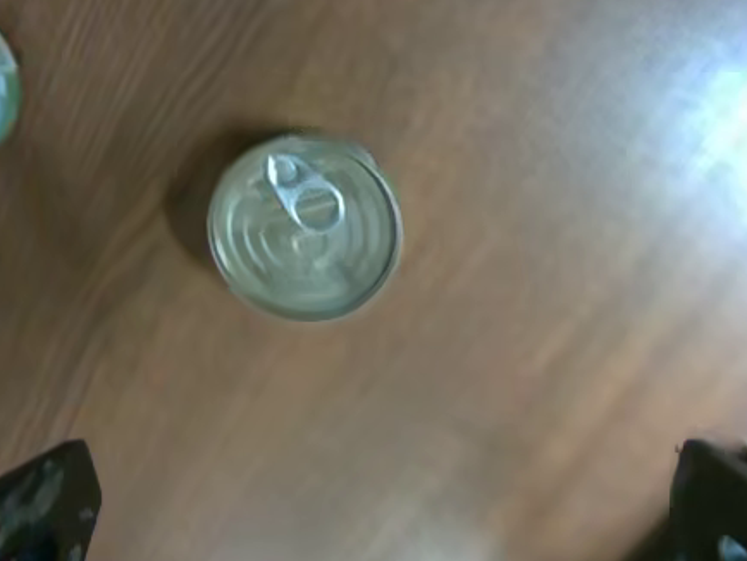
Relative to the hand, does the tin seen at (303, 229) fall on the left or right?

Left

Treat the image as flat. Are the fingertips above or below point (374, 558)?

Above

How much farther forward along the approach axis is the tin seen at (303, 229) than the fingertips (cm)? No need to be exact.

14 cm

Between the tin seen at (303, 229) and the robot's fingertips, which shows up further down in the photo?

The robot's fingertips

